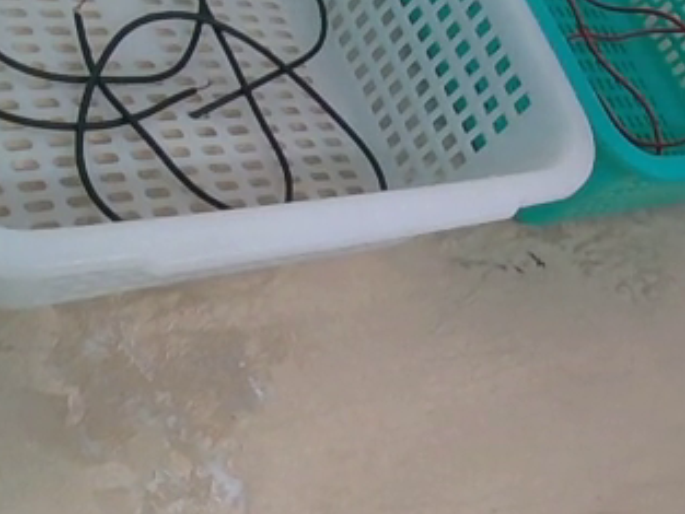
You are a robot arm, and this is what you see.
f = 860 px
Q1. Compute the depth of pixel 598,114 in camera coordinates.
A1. Approximately 36.4 cm.

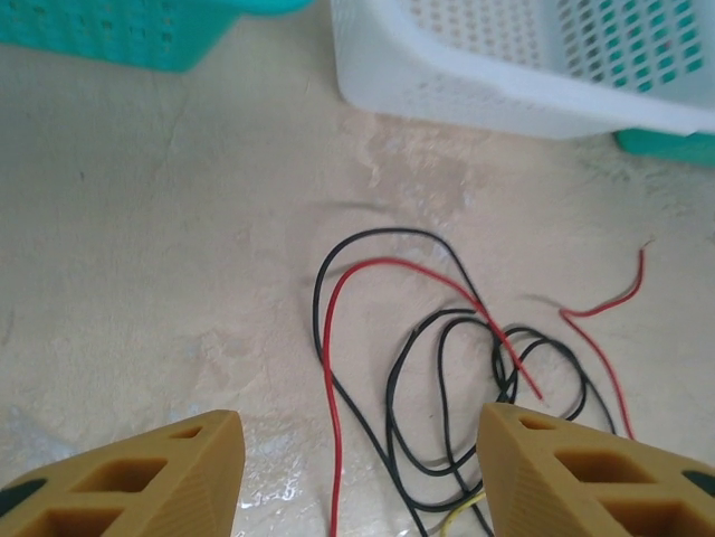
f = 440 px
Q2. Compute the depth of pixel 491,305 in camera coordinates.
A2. Approximately 28.9 cm.

